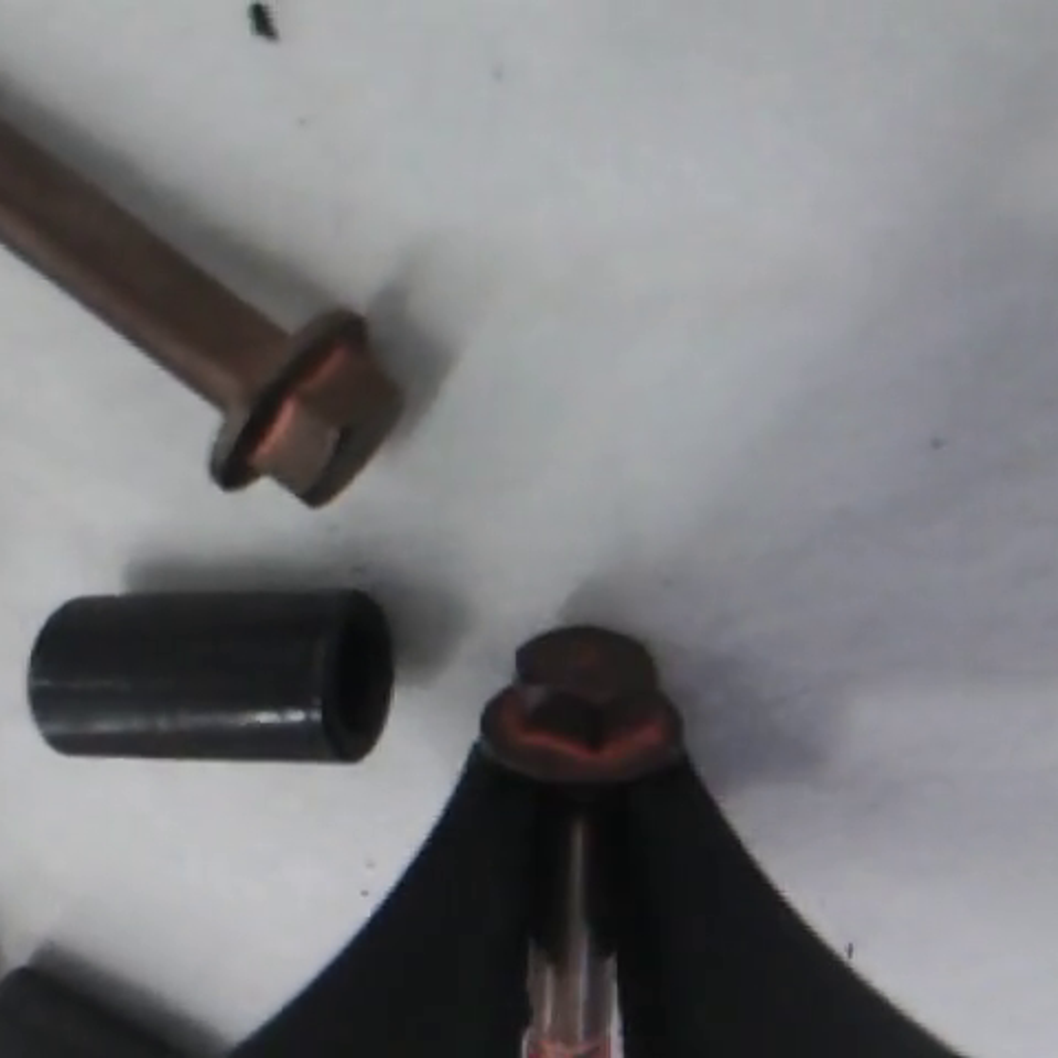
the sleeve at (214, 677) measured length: 0.04 meters
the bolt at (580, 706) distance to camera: 0.10 meters
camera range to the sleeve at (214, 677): 0.11 meters
